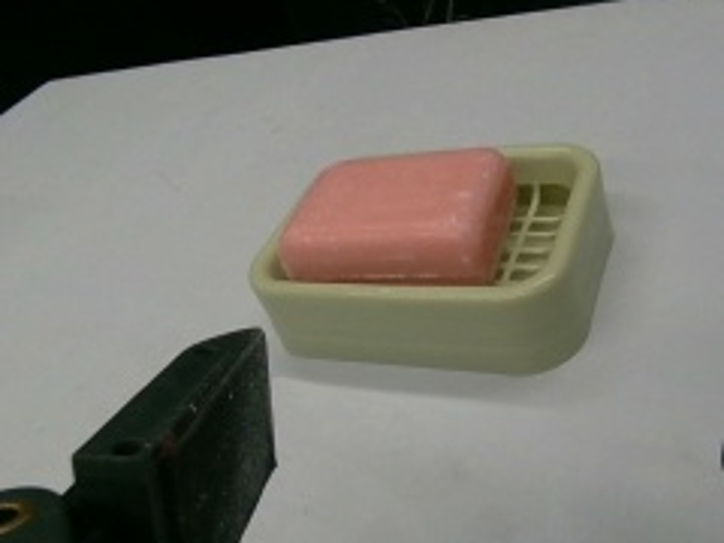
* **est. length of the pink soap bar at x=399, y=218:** 3.0 inches
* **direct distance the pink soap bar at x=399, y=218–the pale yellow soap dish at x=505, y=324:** 2.0 inches
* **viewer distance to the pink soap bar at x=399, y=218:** 8.4 inches
